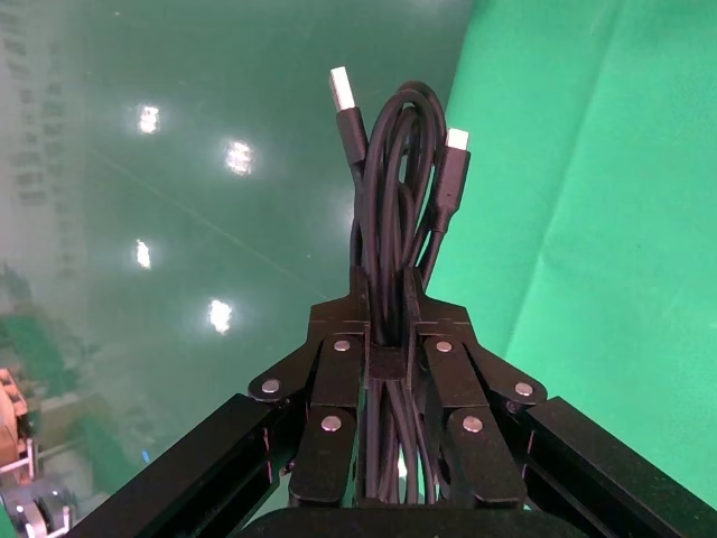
Measured from the camera, the spot at pixel (496, 117) is thirty-eight centimetres away.
By my estimate, the spot at pixel (564, 182) is thirty-six centimetres from the camera.
Out of the spot at pixel (497, 57) and the spot at pixel (686, 73), closest to the camera is the spot at pixel (686, 73).
The range from the camera to the spot at pixel (634, 149) is thirty-three centimetres.
The distance from the camera to the spot at pixel (466, 223) is forty-two centimetres.
The distance from the camera to the spot at pixel (568, 122) is thirty-five centimetres.
Measured in 3D, the distance from the spot at pixel (496, 117) to the spot at pixel (568, 122) is five centimetres.
A straight line from the spot at pixel (686, 73) to the spot at pixel (497, 57) would be twelve centimetres long.
